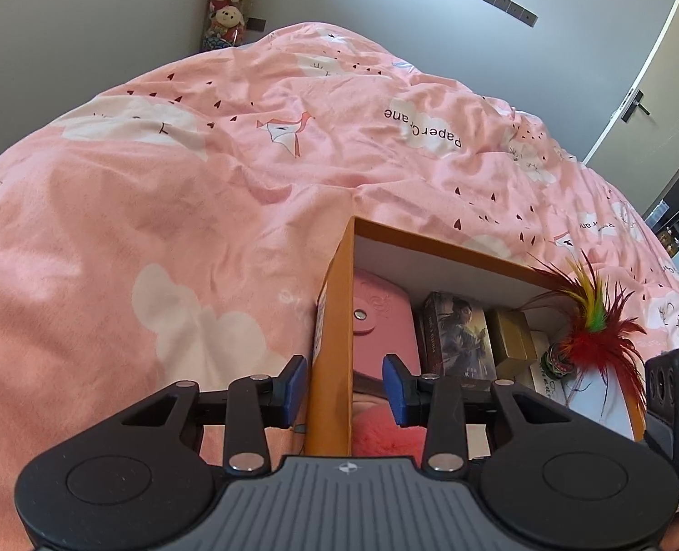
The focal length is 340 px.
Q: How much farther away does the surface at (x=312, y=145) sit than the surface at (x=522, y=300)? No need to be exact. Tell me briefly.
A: 17 cm behind.
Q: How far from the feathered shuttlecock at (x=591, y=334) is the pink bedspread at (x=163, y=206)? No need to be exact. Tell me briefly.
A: Close to 42 cm.
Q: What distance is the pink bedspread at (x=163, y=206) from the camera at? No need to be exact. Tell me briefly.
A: Close to 27 cm.
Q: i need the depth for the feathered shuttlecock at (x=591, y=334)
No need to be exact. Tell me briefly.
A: Around 27 cm.
